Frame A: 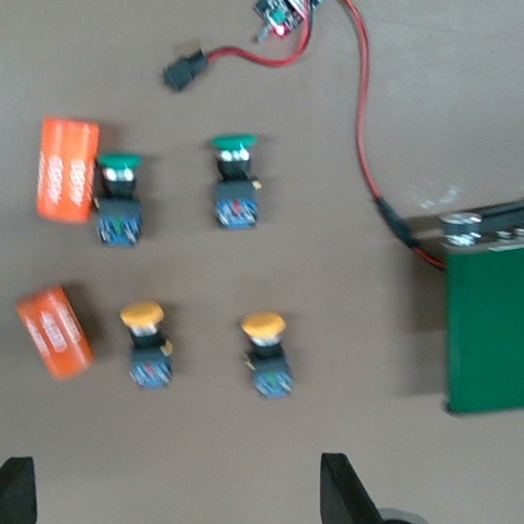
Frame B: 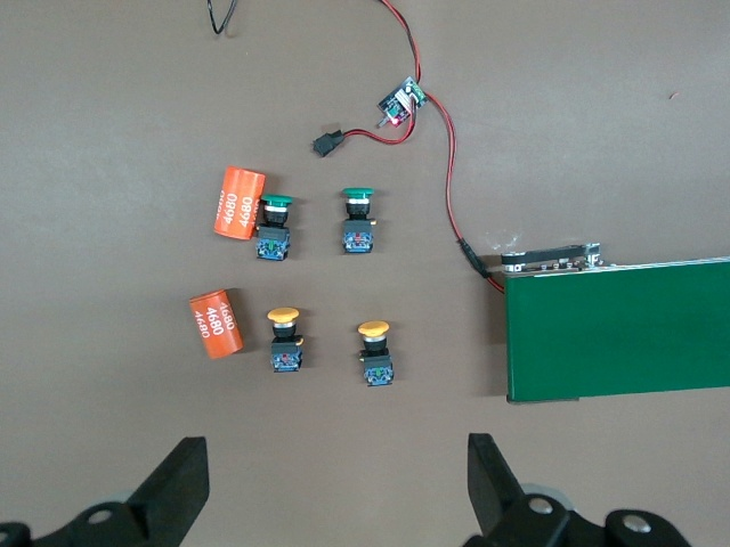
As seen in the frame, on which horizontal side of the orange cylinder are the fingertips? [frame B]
right
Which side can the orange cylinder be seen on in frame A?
left
